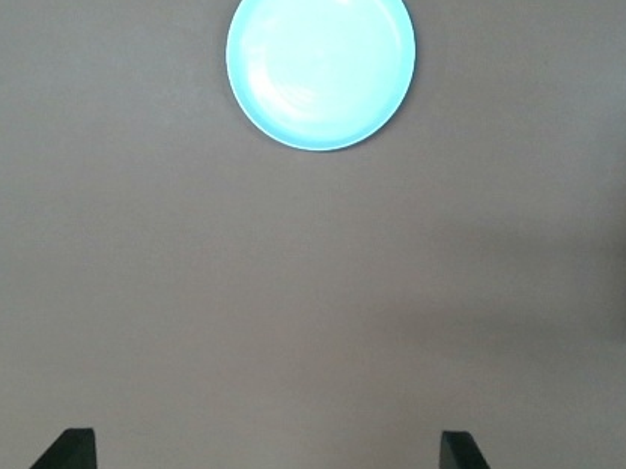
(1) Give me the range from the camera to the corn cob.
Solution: Can't see any corn cob.
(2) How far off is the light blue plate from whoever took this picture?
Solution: About 23 in.
